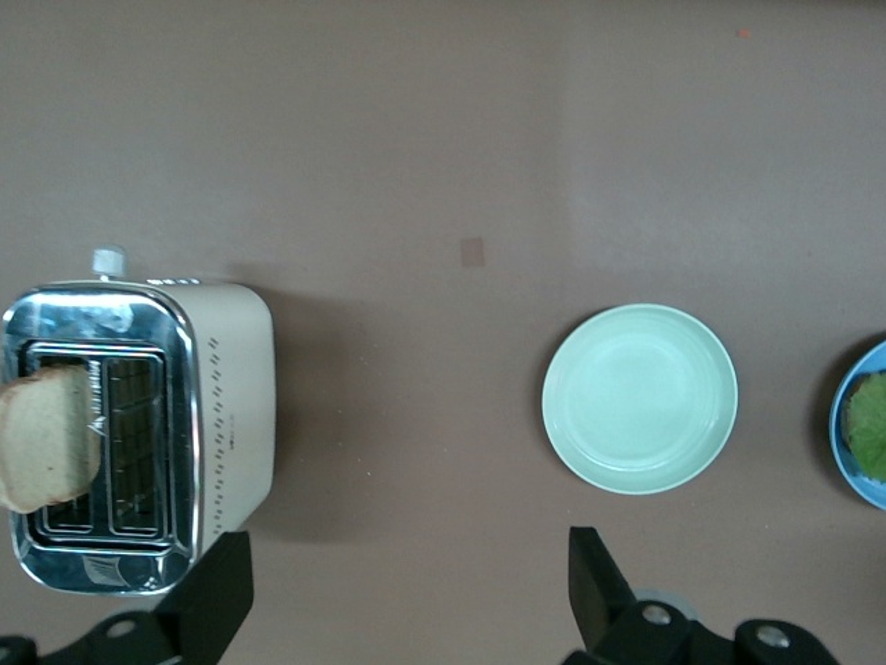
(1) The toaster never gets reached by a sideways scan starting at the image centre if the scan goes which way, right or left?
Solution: right
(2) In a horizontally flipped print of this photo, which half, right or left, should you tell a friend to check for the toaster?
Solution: right
